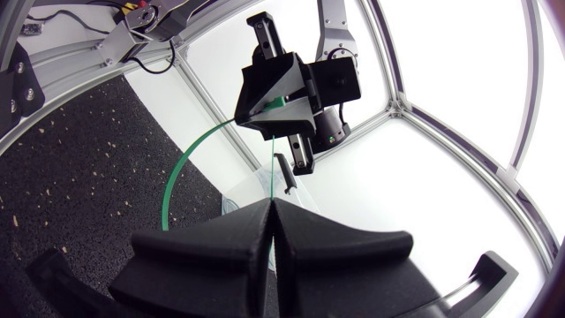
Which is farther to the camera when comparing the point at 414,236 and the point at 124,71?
the point at 414,236

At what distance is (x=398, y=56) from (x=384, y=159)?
458mm

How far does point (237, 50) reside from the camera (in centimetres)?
65.8

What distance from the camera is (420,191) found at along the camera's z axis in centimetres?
55.5

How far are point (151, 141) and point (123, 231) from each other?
7.23 inches

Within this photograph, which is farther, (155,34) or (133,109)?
(133,109)

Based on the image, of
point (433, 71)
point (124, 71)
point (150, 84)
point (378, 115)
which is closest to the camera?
point (124, 71)

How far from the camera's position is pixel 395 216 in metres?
0.550

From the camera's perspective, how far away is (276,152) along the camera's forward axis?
910mm

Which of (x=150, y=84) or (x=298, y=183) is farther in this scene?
(x=298, y=183)

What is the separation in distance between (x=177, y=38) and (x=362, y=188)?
0.858 metres

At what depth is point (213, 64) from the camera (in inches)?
26.28

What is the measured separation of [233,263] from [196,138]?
0.532 meters

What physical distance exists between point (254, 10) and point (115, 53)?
1.723 ft

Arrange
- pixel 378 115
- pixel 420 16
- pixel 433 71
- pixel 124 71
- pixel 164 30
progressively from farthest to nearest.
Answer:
1. pixel 378 115
2. pixel 433 71
3. pixel 420 16
4. pixel 124 71
5. pixel 164 30

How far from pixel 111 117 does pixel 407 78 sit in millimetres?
996

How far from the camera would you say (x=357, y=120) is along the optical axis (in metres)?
0.904

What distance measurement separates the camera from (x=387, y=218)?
56.2 cm

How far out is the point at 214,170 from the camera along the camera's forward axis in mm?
535

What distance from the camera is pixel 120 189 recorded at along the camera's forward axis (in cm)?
20.0

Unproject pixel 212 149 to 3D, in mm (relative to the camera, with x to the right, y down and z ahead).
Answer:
(-191, 2, 600)

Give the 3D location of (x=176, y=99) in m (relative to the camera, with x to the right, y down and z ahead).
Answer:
(-0.278, -0.140, 0.509)

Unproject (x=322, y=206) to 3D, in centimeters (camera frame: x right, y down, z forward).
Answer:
(18.6, 22.1, 74.0)
